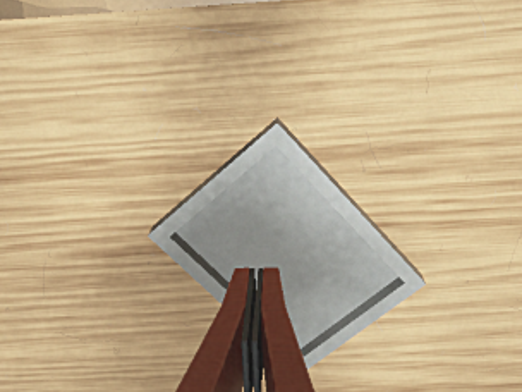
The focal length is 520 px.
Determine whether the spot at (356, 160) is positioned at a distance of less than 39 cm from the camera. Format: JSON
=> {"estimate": true}
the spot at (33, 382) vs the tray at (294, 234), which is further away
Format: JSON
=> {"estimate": "spot at (33, 382)"}
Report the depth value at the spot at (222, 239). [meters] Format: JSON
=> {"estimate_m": 0.276}
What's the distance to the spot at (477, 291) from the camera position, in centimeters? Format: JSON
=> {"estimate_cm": 28.6}
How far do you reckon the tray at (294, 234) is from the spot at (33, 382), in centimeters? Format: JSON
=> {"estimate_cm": 18.2}
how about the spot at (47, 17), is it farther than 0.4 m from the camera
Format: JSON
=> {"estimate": false}
